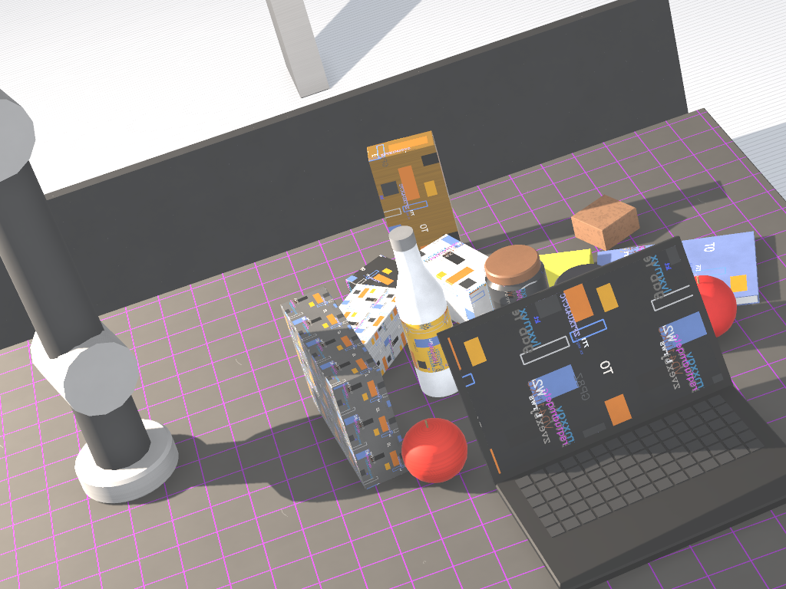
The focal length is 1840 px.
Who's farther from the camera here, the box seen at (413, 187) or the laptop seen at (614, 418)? The box
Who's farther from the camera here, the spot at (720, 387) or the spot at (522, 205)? The spot at (522, 205)
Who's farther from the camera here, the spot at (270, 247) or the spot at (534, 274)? The spot at (270, 247)
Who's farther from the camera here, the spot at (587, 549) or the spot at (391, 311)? The spot at (391, 311)
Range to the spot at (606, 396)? 2.14 m
